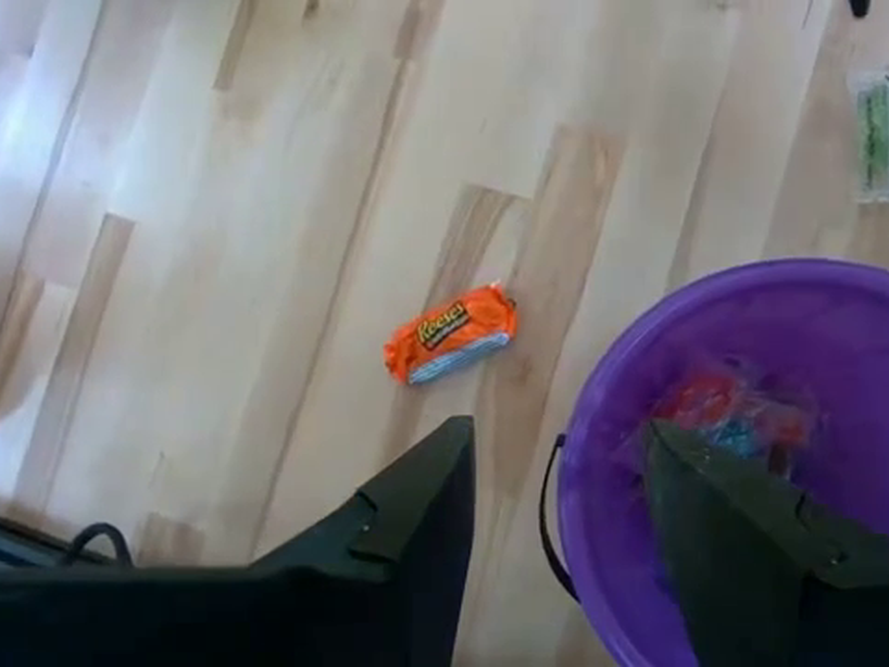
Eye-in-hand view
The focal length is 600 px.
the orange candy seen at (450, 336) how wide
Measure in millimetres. 37 millimetres.
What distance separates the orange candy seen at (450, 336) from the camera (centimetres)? 33.8 centimetres.
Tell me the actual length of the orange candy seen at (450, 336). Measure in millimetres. 81 millimetres.
